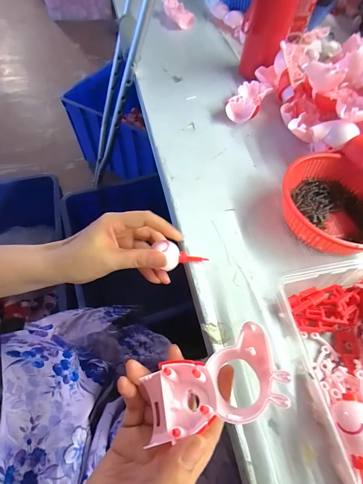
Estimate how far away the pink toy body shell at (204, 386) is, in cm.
18.5
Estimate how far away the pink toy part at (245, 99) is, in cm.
43.5
